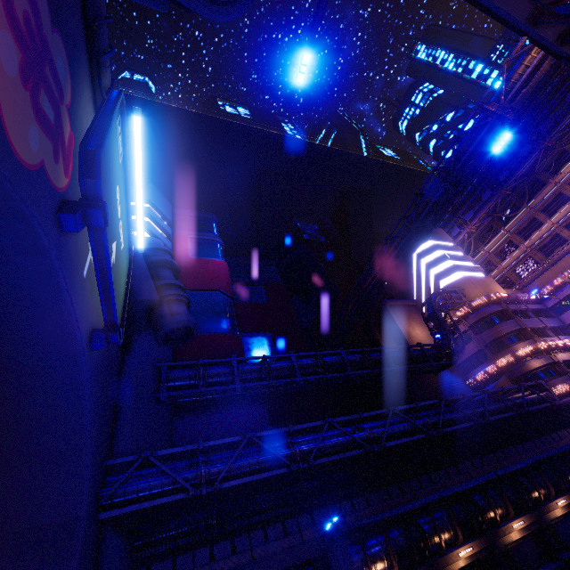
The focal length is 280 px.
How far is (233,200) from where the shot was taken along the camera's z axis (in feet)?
237

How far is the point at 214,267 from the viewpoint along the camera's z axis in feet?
104

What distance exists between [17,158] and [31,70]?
5.58 feet

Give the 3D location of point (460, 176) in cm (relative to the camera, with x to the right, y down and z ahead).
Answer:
(1489, -916, 2412)

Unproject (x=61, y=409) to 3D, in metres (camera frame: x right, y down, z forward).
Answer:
(-7.48, 4.17, 9.55)

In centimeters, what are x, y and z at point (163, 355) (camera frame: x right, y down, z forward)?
(-907, 528, 2127)

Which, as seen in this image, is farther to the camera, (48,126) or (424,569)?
(424,569)

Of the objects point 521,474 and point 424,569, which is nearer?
point 424,569

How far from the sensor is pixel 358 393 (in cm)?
4806

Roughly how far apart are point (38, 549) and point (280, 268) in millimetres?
49778

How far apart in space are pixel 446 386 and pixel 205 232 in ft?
120

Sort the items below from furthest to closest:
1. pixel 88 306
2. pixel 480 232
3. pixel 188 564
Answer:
1. pixel 480 232
2. pixel 188 564
3. pixel 88 306

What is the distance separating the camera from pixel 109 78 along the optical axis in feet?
30.2

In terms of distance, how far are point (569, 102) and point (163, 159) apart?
227 ft

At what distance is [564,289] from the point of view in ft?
132

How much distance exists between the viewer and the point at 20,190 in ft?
15.0

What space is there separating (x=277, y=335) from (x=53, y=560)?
2955 centimetres

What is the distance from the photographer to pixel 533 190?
50.4m

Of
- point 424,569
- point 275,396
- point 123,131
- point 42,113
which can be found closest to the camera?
point 42,113

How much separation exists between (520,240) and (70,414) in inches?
2610

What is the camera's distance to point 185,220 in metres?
36.7

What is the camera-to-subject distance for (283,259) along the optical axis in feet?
182

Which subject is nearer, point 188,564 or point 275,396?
point 188,564
